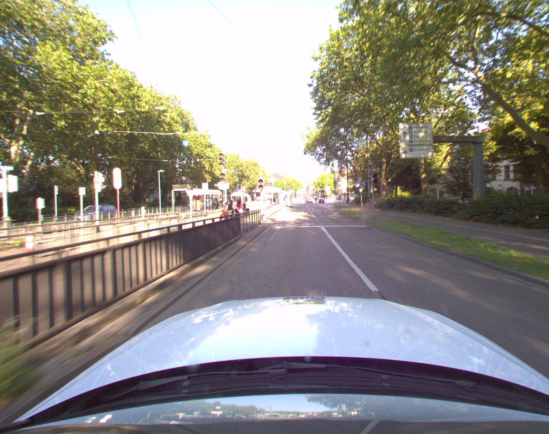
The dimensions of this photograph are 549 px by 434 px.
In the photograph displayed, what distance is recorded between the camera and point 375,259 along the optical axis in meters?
6.71

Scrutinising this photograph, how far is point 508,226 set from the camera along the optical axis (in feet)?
34.2

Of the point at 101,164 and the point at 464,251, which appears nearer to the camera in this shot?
the point at 464,251

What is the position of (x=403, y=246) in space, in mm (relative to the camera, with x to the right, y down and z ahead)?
(4231, 946, 8316)

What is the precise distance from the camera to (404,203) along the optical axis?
22.5 m

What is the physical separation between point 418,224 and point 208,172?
1984 inches

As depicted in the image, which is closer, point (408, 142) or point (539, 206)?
point (539, 206)

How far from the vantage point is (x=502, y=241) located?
7.66m

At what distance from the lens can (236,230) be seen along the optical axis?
35.1 ft

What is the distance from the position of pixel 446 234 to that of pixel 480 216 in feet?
18.9

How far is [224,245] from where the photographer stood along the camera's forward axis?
863cm

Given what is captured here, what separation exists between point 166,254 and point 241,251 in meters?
3.26

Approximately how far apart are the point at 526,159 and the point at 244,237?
2792 cm

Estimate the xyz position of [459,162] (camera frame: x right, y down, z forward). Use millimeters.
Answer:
(25074, -7293, 32682)

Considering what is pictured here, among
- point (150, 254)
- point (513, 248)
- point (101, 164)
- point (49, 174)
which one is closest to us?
point (150, 254)

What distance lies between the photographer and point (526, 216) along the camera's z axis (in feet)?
32.0

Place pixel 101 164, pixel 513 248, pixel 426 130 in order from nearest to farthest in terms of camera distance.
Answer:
pixel 513 248 < pixel 426 130 < pixel 101 164

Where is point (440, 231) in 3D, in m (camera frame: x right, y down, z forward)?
(6.52, 0.56, 9.79)

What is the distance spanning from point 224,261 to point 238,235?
402cm

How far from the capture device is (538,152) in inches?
491

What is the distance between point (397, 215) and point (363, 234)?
957cm

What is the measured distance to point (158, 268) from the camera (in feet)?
16.4

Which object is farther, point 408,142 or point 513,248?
point 408,142
